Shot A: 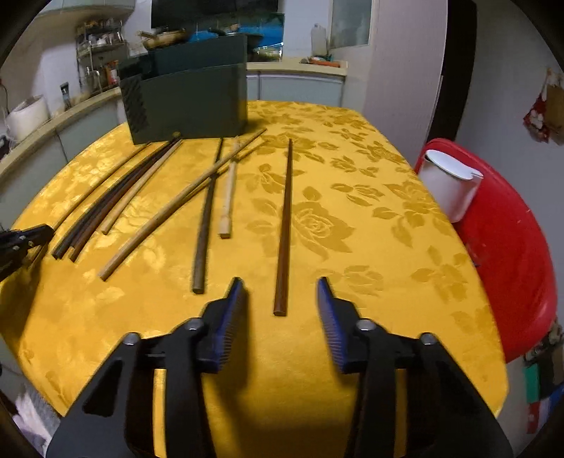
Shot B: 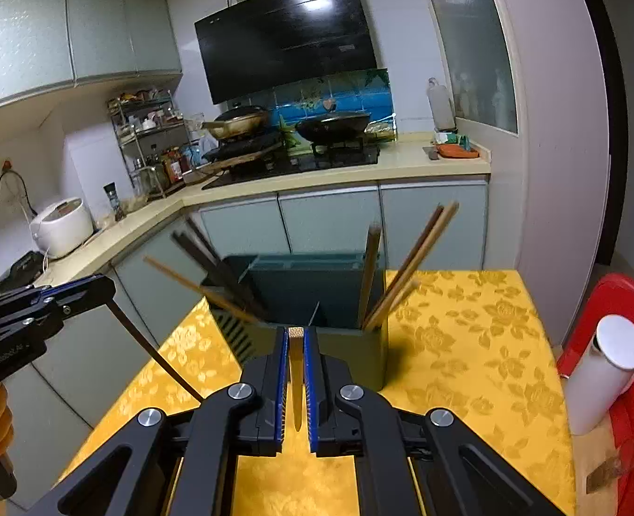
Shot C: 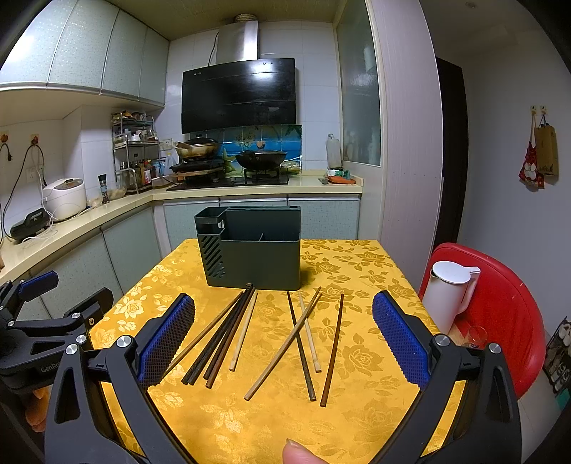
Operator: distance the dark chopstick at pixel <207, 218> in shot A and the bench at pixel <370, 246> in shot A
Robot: approx. 13.1 centimeters
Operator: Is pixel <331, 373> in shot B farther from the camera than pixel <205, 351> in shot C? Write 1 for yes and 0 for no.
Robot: 0
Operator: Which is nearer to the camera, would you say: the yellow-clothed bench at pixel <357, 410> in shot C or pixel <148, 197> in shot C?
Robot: the yellow-clothed bench at pixel <357, 410> in shot C
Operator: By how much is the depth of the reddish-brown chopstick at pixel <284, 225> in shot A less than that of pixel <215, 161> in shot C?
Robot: 114.9 centimeters
